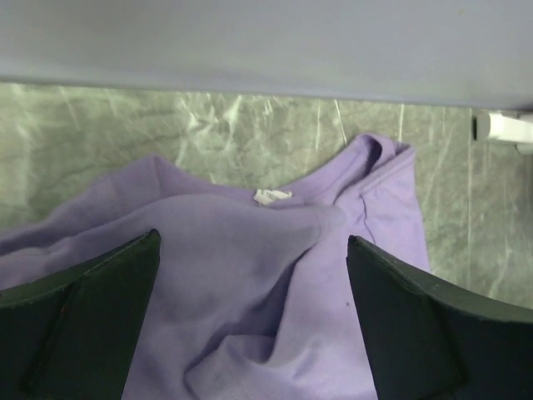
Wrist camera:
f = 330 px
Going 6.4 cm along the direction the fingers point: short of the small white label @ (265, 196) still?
Nope
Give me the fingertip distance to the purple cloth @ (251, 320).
6.2 cm
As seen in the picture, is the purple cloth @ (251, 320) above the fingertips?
Nope
